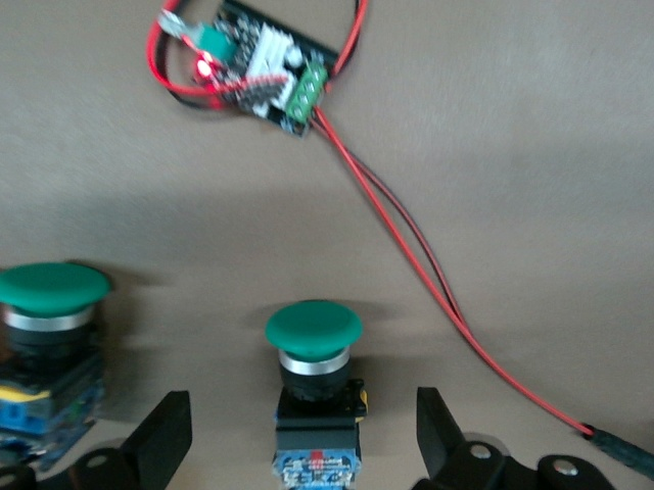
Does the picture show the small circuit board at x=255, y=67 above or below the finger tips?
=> In the picture, the small circuit board at x=255, y=67 is above the finger tips.
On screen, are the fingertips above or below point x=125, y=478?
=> In the picture, the fingertips are above point x=125, y=478.
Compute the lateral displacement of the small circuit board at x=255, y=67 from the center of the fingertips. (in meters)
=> Roughly 0.017 meters to the left.
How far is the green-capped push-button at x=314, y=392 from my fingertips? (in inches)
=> About 0.4 inches straight-line.
